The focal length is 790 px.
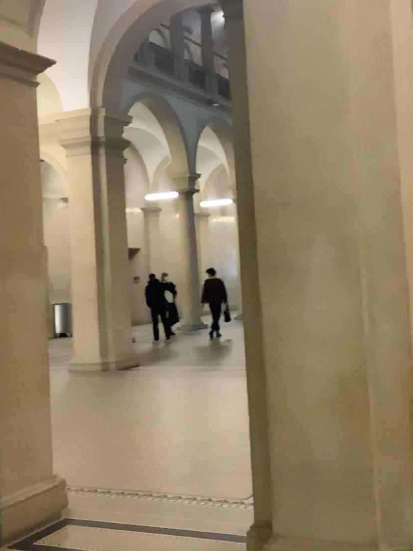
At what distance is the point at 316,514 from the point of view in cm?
394

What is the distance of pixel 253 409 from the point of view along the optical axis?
4053 mm

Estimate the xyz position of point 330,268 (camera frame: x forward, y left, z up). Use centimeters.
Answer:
(387, -61, 4)

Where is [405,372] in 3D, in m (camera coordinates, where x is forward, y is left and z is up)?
(3.96, -0.99, -0.48)

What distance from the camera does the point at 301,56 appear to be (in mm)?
3922

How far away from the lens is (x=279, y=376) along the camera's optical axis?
4.02 m

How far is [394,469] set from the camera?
393 cm

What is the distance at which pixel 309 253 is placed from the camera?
3.94 meters

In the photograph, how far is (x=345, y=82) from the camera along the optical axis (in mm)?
3850

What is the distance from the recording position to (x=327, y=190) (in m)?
3.87

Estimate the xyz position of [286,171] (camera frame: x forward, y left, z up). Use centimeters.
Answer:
(399, -40, 53)

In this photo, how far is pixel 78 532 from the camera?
496cm
